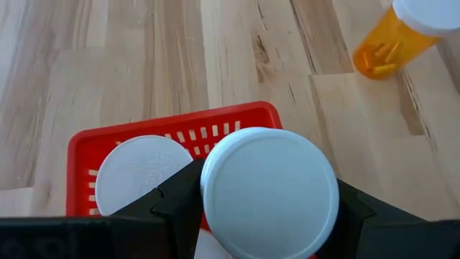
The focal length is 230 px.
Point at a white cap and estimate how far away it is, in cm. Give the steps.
Location: (269, 183)
Edge pixels: (202, 192), (338, 193)
Span in pixels = √((338 - 202)² + (193 - 192)²) = 136 px
Physical span ≈ 3.8 cm
Distance from the camera = focal length × physical span / span in pixels = 230 × 3.8 / 136 = 6.4 cm
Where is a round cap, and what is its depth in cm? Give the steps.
Location: (149, 157)
Edge pixels: (96, 193), (174, 141)
Span in pixels = √((174 - 96)² + (193 - 141)²) = 94 px
Physical span ≈ 4.1 cm
Distance from the camera = focal length × physical span / span in pixels = 230 × 4.1 / 94 = 10.0 cm
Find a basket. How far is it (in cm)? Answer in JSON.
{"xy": [197, 129], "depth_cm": 13.3}
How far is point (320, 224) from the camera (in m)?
0.06
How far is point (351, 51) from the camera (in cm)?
21.6
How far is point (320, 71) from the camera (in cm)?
20.8
